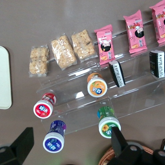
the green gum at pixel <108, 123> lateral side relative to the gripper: right
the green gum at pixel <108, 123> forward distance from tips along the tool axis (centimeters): 16.6
